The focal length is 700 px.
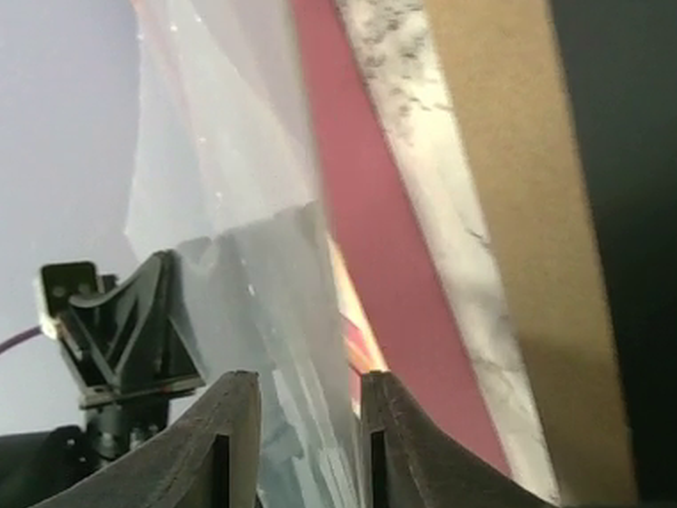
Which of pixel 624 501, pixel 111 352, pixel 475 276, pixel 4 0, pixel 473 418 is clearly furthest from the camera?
pixel 4 0

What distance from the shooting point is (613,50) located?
66 mm

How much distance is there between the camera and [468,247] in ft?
0.46

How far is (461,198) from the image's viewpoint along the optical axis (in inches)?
5.21

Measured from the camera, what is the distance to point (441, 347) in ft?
0.56

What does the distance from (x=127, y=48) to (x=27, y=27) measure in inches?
3.89

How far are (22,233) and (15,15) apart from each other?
0.22 meters

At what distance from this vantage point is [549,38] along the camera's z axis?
0.07 meters

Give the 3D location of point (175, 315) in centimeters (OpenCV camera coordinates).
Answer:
(-9.5, 3.6, 40.4)

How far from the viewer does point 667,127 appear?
63 mm

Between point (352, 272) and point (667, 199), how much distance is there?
0.10 metres

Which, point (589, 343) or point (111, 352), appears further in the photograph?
point (111, 352)

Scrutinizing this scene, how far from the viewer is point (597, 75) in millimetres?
69

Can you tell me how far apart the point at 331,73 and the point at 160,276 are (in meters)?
0.26

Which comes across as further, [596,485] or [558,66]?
[596,485]

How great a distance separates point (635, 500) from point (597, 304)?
0.03 meters

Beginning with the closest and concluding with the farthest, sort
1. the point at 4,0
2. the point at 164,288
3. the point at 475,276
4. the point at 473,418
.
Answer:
the point at 475,276 → the point at 473,418 → the point at 164,288 → the point at 4,0

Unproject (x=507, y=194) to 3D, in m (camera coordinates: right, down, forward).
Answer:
(0.024, -0.008, 0.098)

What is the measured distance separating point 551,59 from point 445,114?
0.05 meters

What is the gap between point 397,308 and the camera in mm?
169

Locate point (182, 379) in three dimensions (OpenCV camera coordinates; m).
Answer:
(-0.096, 0.077, 0.423)

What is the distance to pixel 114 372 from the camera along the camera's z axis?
1.349 feet

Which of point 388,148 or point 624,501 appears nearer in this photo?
point 624,501
